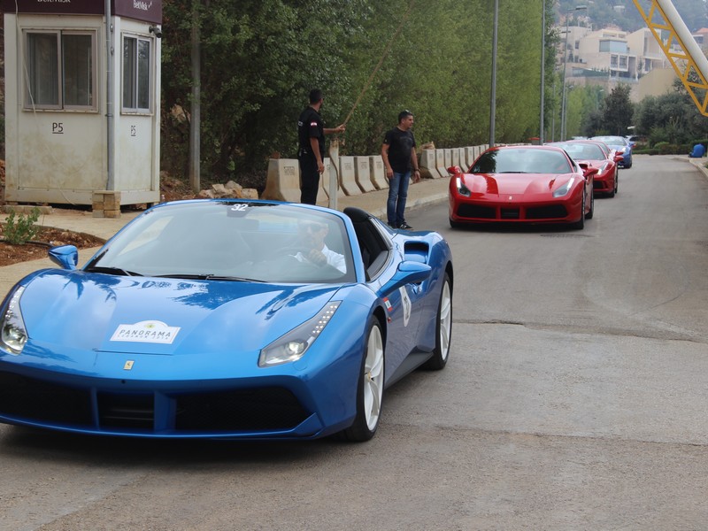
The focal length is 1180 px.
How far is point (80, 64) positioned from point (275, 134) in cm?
707

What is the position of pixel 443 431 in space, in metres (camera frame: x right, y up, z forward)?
(0.47, -0.87, 6.19)

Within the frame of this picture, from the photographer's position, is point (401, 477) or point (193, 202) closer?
point (401, 477)

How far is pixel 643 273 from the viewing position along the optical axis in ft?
45.8

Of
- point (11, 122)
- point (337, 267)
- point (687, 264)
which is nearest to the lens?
point (337, 267)

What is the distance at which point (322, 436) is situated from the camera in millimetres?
5453

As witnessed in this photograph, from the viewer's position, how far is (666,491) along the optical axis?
16.7 feet

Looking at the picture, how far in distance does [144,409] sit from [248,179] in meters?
21.3

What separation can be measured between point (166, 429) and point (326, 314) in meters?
0.96

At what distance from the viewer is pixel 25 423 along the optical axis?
5320mm

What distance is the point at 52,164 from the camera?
17984 mm

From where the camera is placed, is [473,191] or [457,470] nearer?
[457,470]

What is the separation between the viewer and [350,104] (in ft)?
95.5

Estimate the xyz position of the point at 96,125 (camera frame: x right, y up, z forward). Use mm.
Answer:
(-3902, 2122, 17828)

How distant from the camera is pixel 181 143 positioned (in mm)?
23969

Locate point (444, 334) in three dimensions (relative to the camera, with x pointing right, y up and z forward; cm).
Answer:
(63, -48, 813)

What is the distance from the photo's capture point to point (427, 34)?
39.5 metres

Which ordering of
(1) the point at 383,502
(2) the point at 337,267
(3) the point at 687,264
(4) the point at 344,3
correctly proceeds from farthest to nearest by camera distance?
(4) the point at 344,3
(3) the point at 687,264
(2) the point at 337,267
(1) the point at 383,502

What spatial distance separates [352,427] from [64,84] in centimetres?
1345

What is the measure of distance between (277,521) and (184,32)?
19352mm

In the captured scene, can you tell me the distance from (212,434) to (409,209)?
2027 centimetres

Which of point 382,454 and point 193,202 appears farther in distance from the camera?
point 193,202

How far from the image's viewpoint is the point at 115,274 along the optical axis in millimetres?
6219
